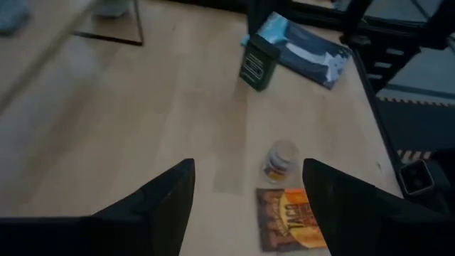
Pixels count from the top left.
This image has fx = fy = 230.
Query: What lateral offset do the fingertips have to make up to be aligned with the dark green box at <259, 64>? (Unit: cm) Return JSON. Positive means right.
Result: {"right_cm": 3.9}
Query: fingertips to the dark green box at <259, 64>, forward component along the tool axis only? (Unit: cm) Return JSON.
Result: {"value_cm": 30.8}
